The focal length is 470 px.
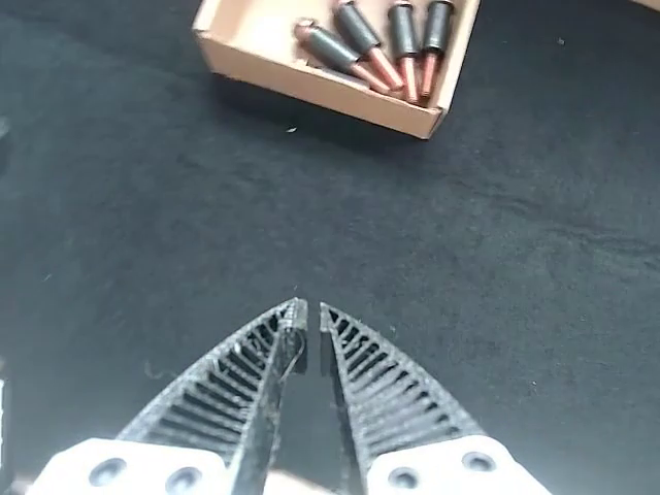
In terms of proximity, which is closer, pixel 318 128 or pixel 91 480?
pixel 91 480

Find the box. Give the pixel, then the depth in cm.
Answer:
[300, 83], 29.7 cm

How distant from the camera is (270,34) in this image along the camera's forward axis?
0.326m

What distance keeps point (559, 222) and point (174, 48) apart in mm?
297

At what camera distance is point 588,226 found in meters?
0.320

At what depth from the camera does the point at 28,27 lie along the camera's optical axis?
13.25 inches

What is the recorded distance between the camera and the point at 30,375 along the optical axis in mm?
281

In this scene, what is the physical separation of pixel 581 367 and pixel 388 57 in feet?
0.795

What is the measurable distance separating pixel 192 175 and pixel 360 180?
114 millimetres

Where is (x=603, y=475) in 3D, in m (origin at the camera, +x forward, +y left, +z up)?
(0.281, -0.168, -0.142)

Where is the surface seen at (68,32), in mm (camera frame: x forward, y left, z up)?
(340, 186, 151)

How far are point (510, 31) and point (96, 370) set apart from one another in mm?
368

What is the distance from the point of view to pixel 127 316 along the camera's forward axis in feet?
0.961

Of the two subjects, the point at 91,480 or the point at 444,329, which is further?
the point at 444,329

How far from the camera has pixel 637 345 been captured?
0.302 m

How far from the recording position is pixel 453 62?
0.288 m

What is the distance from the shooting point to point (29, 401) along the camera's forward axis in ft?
0.910
